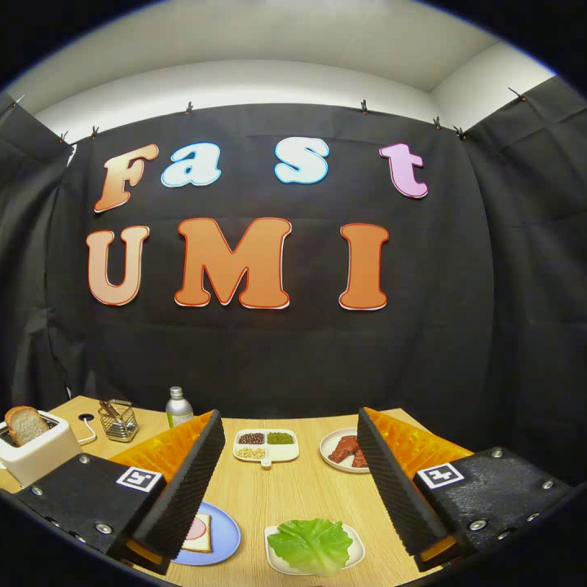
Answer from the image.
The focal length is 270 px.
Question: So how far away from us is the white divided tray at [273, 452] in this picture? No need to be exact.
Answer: 535 mm

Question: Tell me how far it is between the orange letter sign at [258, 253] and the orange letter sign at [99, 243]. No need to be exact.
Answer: 654 mm

